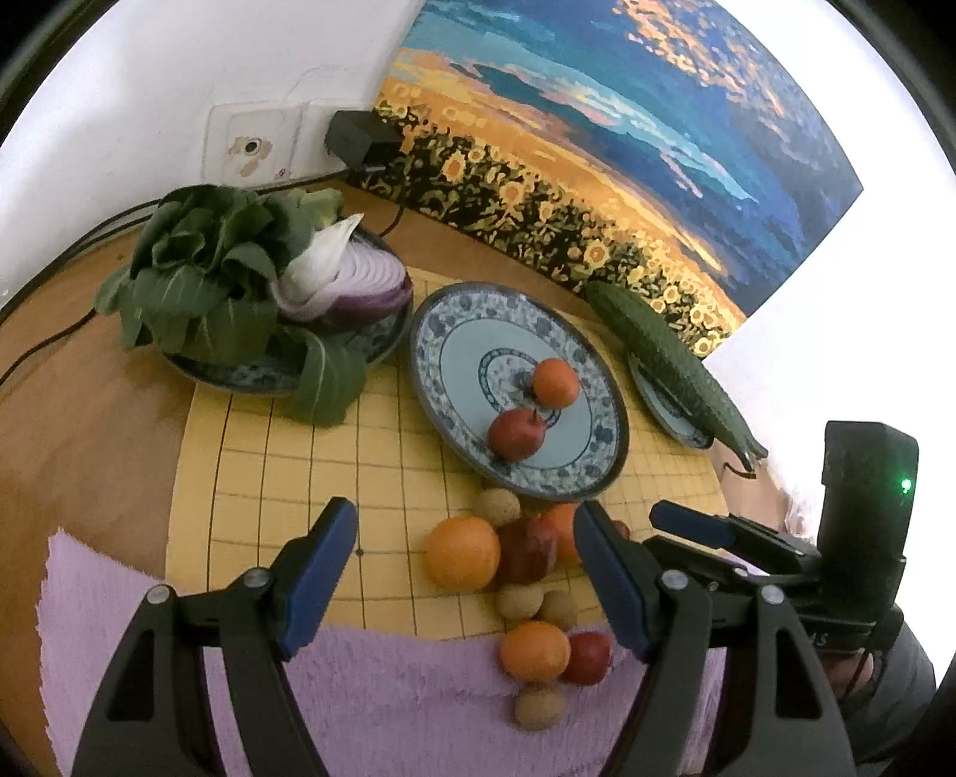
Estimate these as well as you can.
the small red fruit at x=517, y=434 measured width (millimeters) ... 33
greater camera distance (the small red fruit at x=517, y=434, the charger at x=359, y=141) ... charger
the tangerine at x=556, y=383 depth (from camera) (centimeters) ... 23
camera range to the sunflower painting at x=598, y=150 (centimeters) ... 26
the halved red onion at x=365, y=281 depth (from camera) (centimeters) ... 17
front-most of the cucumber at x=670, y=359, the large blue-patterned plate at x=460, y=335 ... large blue-patterned plate
